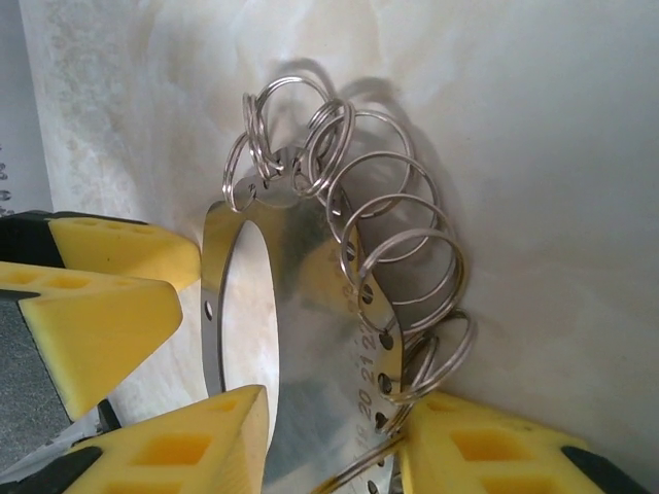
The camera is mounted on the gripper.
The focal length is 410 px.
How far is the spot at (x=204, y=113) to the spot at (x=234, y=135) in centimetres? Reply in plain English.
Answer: distance from the spot at (x=204, y=113) to the spot at (x=234, y=135) is roughly 2.2 cm
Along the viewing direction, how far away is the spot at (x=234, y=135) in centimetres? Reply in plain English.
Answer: The depth of the spot at (x=234, y=135) is 13.4 cm.
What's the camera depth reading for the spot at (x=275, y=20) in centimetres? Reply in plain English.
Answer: The spot at (x=275, y=20) sits 10.7 cm from the camera.
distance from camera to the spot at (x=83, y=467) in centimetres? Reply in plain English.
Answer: Relative to the camera, the spot at (x=83, y=467) sits at a depth of 6.0 cm.
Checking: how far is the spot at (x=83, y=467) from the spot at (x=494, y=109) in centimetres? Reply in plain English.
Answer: The distance separating the spot at (x=83, y=467) and the spot at (x=494, y=109) is roughly 8.7 cm.
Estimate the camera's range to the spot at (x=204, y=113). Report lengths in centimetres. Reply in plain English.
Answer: In camera coordinates, the spot at (x=204, y=113) has a depth of 14.7 cm.
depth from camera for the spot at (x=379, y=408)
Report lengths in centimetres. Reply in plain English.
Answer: The camera sees the spot at (x=379, y=408) at a depth of 8.6 cm.
